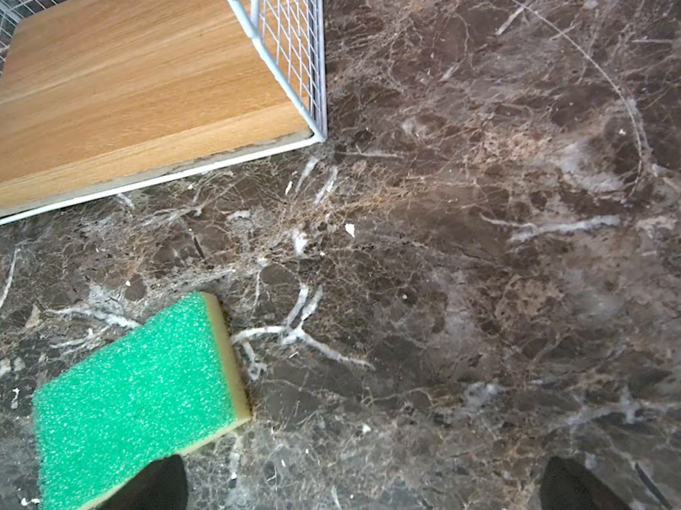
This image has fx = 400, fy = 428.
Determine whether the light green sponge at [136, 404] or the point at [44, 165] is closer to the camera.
the light green sponge at [136, 404]
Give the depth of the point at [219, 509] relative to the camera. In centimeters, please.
20.3 centimeters
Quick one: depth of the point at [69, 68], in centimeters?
33.3 centimeters
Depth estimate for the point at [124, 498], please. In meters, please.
0.080 meters
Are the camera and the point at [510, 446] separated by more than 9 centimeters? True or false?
true
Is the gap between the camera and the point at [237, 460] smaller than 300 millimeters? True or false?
true
